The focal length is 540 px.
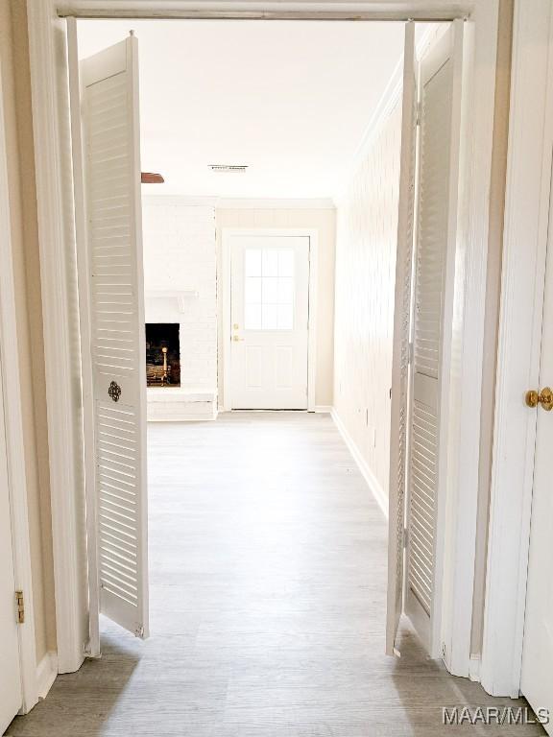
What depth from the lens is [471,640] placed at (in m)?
1.88

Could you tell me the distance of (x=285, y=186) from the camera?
223 inches

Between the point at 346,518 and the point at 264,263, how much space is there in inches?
151

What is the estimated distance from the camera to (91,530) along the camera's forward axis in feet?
6.34

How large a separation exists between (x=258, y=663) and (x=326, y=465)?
2.55m

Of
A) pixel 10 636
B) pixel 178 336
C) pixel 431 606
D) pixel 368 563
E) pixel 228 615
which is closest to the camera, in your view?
pixel 10 636

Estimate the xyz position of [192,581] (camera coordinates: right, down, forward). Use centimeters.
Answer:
(-40, 102, 259)

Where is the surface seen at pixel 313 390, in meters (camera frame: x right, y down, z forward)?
(0.46, 0.27, 6.63)

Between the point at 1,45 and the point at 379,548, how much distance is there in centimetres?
273

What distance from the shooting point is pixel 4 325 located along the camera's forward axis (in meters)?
1.58

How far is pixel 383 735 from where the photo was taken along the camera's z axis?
5.38 feet

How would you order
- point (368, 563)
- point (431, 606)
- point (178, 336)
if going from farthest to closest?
point (178, 336) > point (368, 563) > point (431, 606)

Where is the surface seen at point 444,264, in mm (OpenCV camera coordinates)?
(564, -351, 1808)

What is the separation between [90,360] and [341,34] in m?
1.89

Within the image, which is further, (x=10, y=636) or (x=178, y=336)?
(x=178, y=336)

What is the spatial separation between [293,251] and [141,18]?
474cm

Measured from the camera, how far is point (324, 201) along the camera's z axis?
6277mm

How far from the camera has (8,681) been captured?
1636mm

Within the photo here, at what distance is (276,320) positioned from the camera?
21.5ft

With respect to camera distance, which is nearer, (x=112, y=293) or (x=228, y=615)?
(x=112, y=293)

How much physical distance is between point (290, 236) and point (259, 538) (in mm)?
4211

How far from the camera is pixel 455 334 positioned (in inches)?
71.0

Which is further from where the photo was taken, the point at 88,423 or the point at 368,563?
the point at 368,563
